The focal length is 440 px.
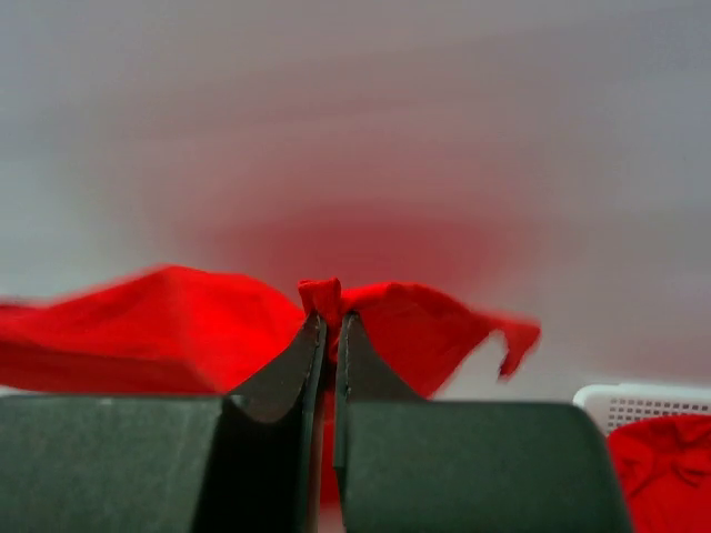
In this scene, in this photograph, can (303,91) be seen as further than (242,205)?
No

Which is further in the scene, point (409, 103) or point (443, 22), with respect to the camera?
point (409, 103)

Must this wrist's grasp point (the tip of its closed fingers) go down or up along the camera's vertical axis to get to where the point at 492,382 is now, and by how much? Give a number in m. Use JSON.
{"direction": "down", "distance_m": 0.147}

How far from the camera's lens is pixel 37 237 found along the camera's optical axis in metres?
0.666

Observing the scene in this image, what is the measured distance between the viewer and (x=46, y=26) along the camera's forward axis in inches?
17.49

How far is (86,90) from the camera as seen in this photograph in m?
0.482

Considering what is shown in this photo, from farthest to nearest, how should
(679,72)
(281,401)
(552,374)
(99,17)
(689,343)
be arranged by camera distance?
(552,374)
(689,343)
(99,17)
(679,72)
(281,401)

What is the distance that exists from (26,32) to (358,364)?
57.0 centimetres

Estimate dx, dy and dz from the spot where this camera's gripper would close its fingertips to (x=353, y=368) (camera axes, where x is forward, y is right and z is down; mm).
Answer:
(-56, 6, 4)

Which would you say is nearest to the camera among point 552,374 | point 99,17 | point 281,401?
point 281,401

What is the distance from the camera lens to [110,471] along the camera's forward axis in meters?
0.030

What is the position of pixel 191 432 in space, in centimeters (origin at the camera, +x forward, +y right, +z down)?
(3.2, -1.2, 1.2)

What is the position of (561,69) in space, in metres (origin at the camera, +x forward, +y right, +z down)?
(0.368, 0.176, -0.174)

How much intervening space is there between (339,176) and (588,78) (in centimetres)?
25.2

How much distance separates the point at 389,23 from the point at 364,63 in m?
0.040

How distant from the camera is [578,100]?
38.1 centimetres

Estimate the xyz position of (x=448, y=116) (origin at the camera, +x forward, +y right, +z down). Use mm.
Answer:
(415, 88, -150)

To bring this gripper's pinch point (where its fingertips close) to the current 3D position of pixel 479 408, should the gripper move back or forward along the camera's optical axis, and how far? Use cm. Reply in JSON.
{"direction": "back", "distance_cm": 11.6}

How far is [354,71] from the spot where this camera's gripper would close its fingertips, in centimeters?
33.0

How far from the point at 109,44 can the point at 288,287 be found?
1.132ft

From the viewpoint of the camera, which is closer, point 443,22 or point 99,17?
point 443,22

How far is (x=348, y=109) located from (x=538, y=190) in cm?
20.9

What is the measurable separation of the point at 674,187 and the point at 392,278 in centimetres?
31.0

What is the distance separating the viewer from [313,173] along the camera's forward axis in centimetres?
48.8

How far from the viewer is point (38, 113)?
0.517m

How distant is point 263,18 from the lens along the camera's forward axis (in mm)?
394

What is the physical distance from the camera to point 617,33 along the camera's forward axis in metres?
0.344
